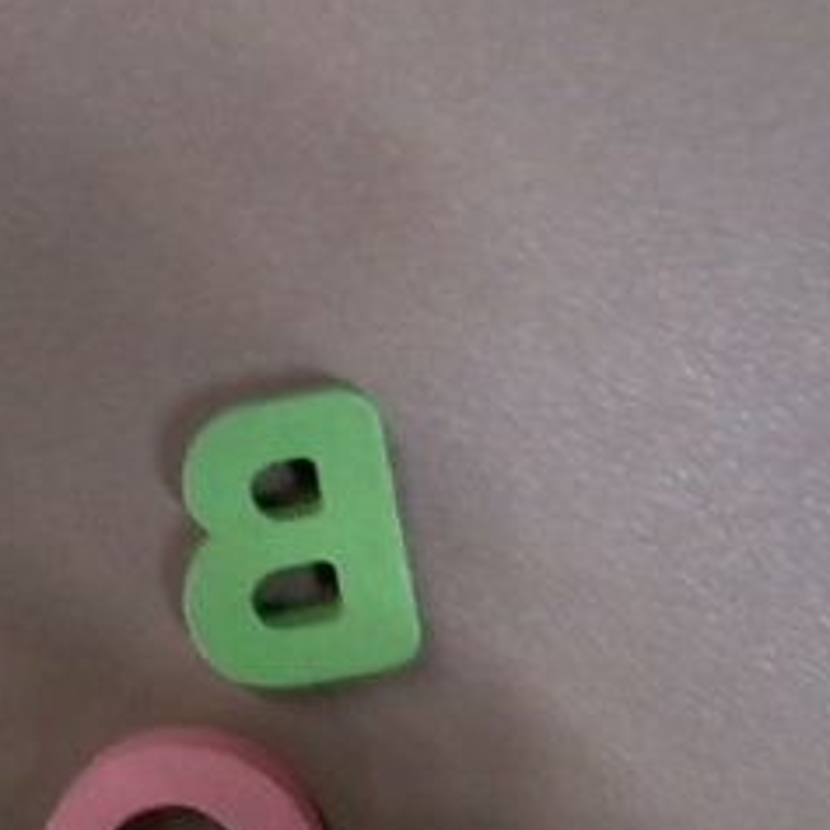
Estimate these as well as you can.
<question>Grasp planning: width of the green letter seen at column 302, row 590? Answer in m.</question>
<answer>0.022 meters</answer>
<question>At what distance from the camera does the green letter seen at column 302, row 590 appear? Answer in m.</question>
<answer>0.154 meters</answer>
